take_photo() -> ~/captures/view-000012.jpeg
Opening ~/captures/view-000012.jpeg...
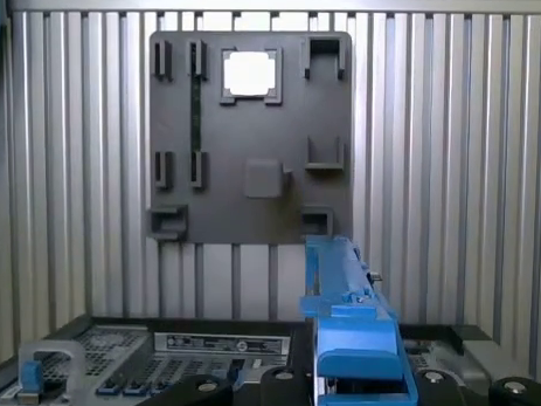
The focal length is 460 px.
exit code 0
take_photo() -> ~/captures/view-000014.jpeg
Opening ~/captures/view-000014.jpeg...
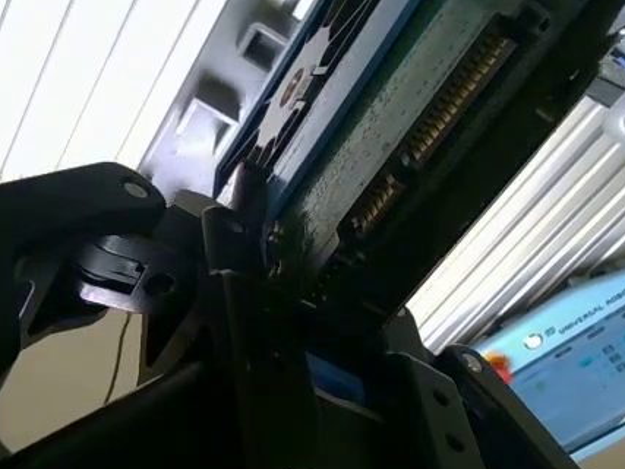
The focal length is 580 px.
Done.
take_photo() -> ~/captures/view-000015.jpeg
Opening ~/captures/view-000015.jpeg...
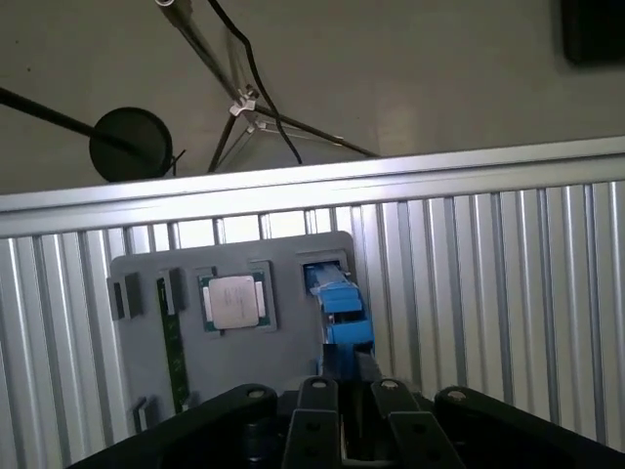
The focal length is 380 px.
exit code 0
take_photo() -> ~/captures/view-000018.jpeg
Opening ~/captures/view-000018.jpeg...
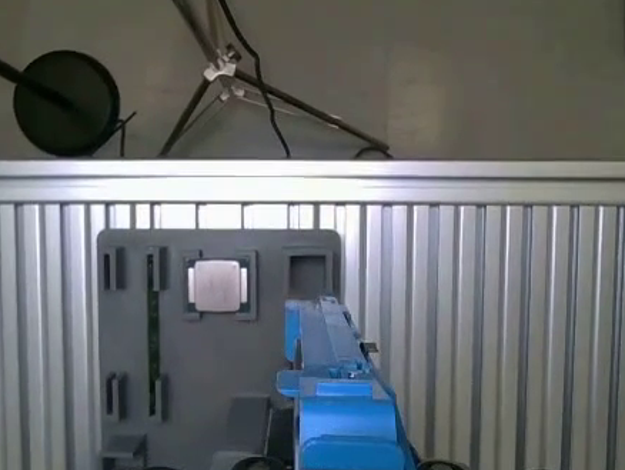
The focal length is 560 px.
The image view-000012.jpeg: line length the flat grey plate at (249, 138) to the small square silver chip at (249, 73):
6 cm
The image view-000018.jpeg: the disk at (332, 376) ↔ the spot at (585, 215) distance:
44 cm
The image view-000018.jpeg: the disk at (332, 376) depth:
12 cm
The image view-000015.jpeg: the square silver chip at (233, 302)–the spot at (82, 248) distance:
14 cm
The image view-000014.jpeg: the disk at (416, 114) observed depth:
10 cm
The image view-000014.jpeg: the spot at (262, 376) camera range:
8 cm
